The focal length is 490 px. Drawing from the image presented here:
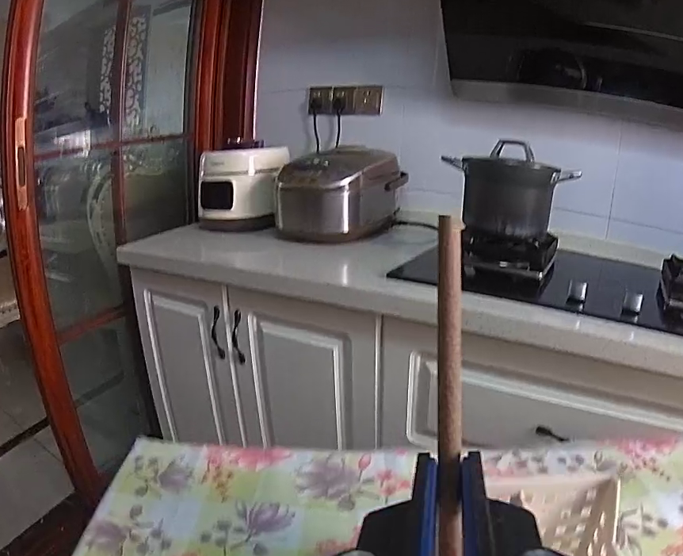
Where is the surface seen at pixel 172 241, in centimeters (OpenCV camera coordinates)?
(-46.3, -10.8, 127.8)

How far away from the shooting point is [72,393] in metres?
1.314

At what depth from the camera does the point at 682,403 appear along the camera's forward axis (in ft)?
2.052

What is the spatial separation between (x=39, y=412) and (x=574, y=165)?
2373 mm

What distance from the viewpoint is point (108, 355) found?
144.9 cm

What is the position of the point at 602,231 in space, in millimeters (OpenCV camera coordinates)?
(675, -139, 1153)

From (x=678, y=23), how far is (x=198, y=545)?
3.987ft

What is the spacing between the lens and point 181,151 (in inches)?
63.29

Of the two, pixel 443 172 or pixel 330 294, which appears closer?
pixel 330 294

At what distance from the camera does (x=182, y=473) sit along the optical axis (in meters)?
0.526

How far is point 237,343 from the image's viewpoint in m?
1.101

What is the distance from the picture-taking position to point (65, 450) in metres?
1.251

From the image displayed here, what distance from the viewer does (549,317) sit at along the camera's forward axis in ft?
2.389

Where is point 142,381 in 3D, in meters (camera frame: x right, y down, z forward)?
(-0.711, 0.331, 1.589)

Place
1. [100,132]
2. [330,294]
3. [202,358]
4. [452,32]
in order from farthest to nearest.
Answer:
[100,132] > [202,358] > [452,32] > [330,294]

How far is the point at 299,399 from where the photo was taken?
105.5cm

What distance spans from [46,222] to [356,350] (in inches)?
37.04

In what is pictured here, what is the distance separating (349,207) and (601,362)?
2.202 feet

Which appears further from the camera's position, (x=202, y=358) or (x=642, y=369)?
(x=202, y=358)

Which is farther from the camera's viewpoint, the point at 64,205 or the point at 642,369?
the point at 64,205

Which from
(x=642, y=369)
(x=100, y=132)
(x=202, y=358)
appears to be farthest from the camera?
(x=100, y=132)

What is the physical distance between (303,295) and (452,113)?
710mm

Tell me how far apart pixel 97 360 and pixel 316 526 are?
122.1cm
